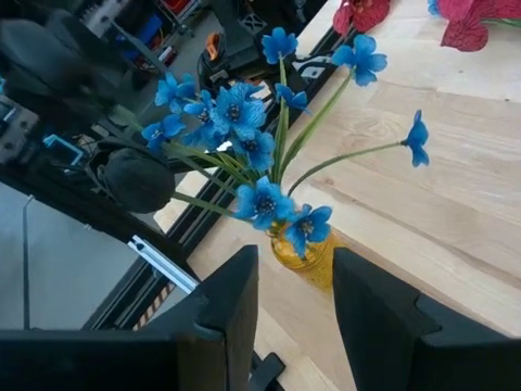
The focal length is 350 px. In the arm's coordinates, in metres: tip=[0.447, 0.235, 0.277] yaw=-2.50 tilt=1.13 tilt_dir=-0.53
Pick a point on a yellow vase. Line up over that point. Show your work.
Yellow vase: pixel (312, 266)
Spot straight below the gripper: (495, 377)
Error right in the picture ≈ -0.119 m
Error up in the picture ≈ 0.104 m
Picture right, in the arm's axes = (cos(yaw), sin(yaw)) = (cos(-2.50), sin(-2.50)) = (-0.801, -0.598)
Picture up, in the arm's axes = (-sin(yaw), cos(yaw)) = (0.598, -0.801)
Move = error right * picture right + error up * picture up = -0.119 * (-0.801, -0.598) + 0.104 * (0.598, -0.801) = (0.158, -0.012) m
Target = tip + move = (0.447, 0.235) + (0.158, -0.012) = (0.605, 0.223) m
Length of the move = sqrt(0.158^2 + (-0.012)^2) = 0.158 m
Lined up to begin with (within 0.02 m)? 0.158 >= 0.02, so no
